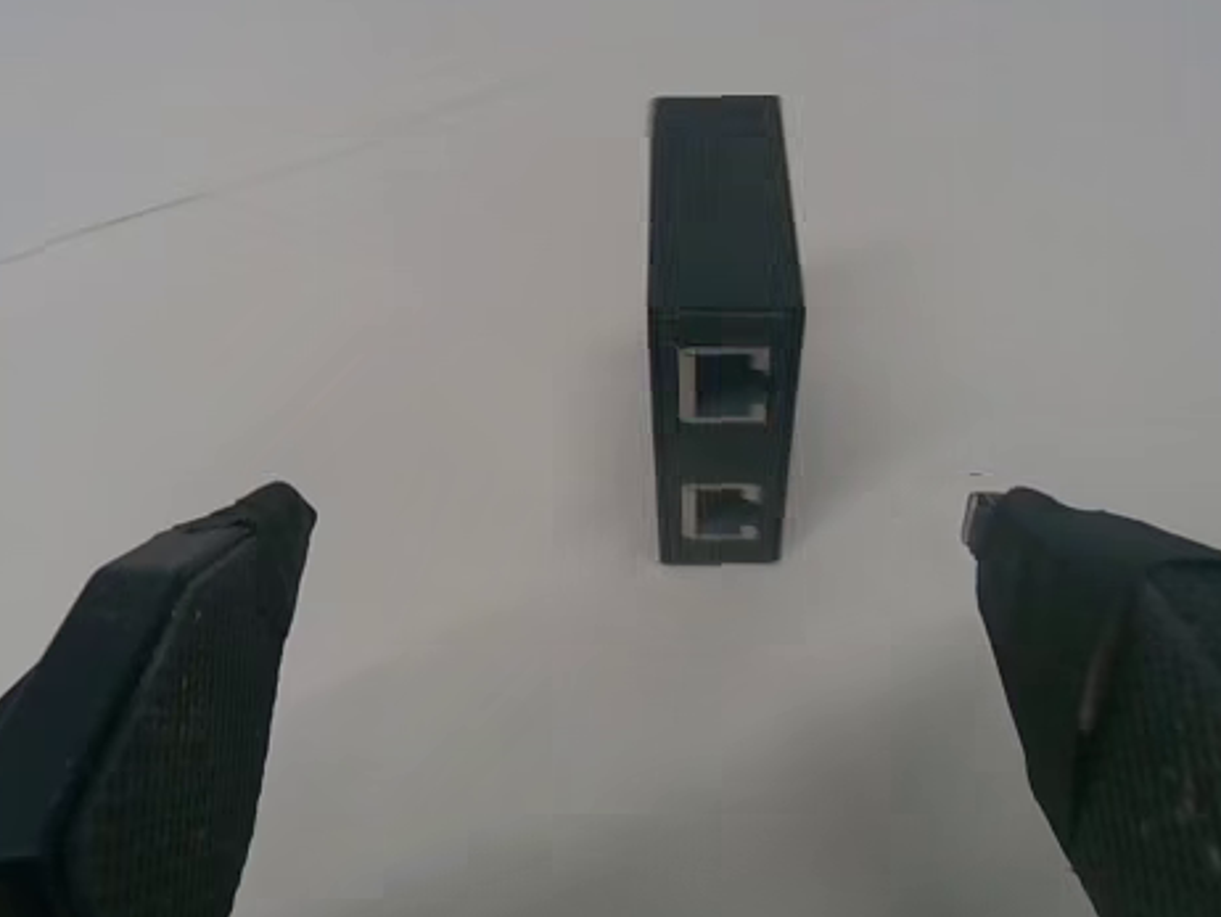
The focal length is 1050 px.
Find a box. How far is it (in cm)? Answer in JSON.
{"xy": [728, 326], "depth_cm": 12.5}
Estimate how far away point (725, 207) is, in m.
0.14
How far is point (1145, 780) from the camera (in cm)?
7.0
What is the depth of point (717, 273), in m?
0.13
